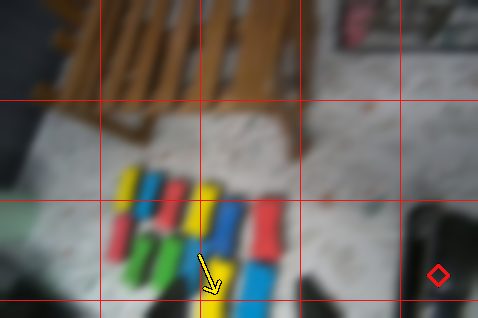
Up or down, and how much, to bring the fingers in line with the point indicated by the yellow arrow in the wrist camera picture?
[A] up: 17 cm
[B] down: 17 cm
[B]

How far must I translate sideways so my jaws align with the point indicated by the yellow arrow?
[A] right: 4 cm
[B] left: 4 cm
[B]

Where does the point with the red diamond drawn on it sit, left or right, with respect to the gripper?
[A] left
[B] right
[B]

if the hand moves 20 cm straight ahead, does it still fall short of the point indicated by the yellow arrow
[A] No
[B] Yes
[A]

